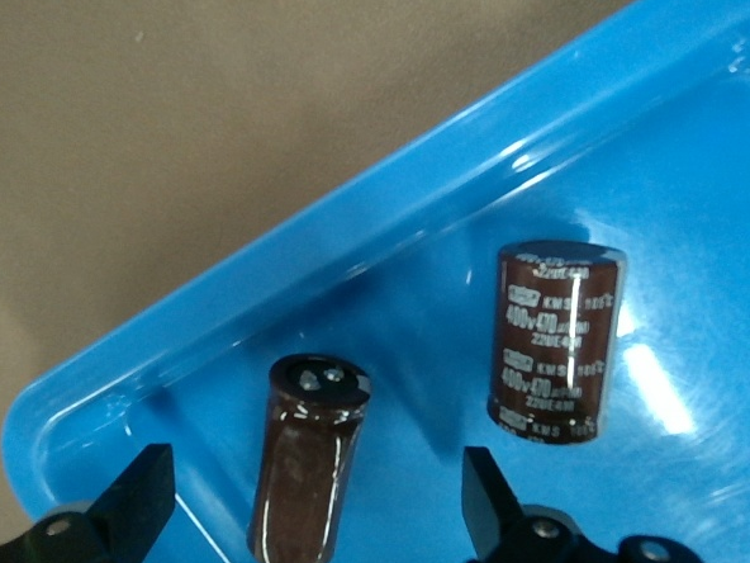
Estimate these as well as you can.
Which way should the gripper drift, right or left, to bump into the dark cylindrical capacitor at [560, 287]?
a) right
b) left
=> a
If this photo were printed as a transparency, would the dark cylindrical capacitor appear on the left or right when viewed face-down?
a) right
b) left
=> b
